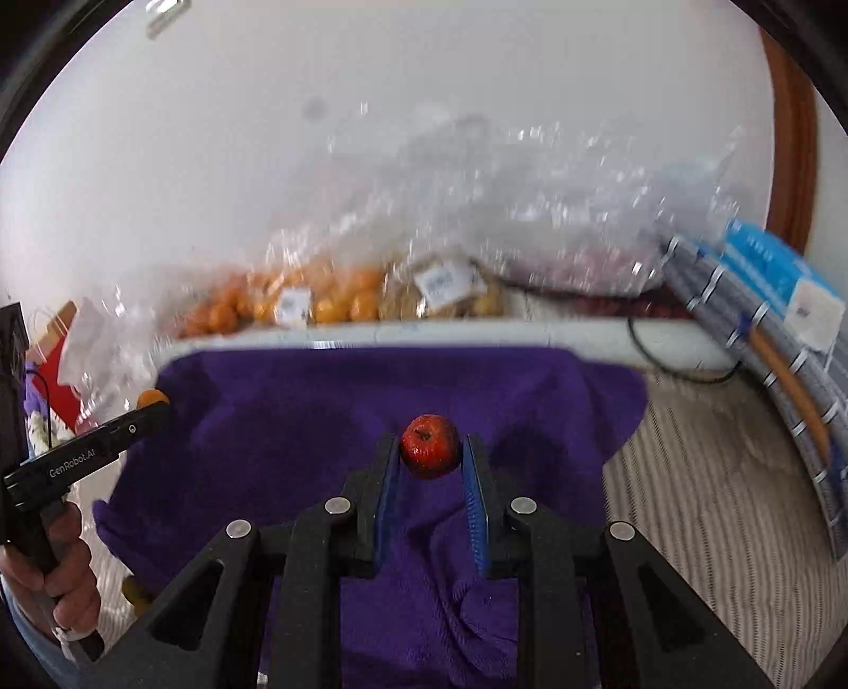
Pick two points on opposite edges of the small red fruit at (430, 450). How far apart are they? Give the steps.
True size ≈ 2.4 cm
Edge pixels: (424, 415), (436, 478)
Size in pixels = √((436 - 424)² + (478 - 415)²) = 64 px
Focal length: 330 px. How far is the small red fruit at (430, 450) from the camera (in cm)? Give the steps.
Depth = focal length · true size / size in pixels = 330 · 2.4 / 64 = 12.4 cm
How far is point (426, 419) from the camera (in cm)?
12.2
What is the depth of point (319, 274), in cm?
31.3
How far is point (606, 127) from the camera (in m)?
0.239
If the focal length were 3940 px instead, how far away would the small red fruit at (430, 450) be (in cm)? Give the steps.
Depth = focal length · true size / size in pixels = 3940 · 2.4 / 64 = 147.8 cm
